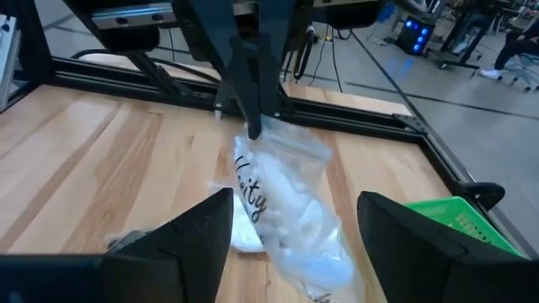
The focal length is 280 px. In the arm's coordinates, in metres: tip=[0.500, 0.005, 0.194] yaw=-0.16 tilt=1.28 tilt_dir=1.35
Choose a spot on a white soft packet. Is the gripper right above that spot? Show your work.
White soft packet: at (281, 161)
Spot straight below the gripper: (287, 221)
Error right in the picture ≈ -0.003 m
Error up in the picture ≈ 0.029 m
Picture right, in the arm's axes = (cos(yaw), sin(yaw)) = (cos(-0.16), sin(-0.16)) = (0.987, -0.159)
Picture up, in the arm's axes = (-sin(yaw), cos(yaw)) = (0.159, 0.987)
Move = error right · picture right + error up · picture up = -0.003 · (0.987, -0.159) + 0.029 · (0.159, 0.987) = (0.002, 0.029) m
New position = tip + move = (0.500, 0.005) + (0.002, 0.029) = (0.502, 0.034) m
Length of the move = √(0.002² + 0.029²) = 0.029 m
Lined up (within 0.02 m)? 0.029 ≥ 0.02, so no
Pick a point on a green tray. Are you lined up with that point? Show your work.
Green tray: at (450, 210)
Spot straight below the gripper: (287, 221)
Error right in the picture ≈ 0.277 m
Error up in the picture ≈ 0.176 m
Picture right, in the arm's axes = (cos(yaw), sin(yaw)) = (cos(-0.16), sin(-0.16)) = (0.987, -0.159)
Picture up, in the arm's axes = (-sin(yaw), cos(yaw)) = (0.159, 0.987)
Move = error right · picture right + error up · picture up = 0.277 · (0.987, -0.159) + 0.176 · (0.159, 0.987) = (0.301, 0.130) m
New position = tip + move = (0.500, 0.005) + (0.301, 0.130) = (0.801, 0.135) m
Length of the move = √(0.301² + 0.130²) = 0.328 m
Lined up (within 0.02 m)? 0.328 ≥ 0.02, so no
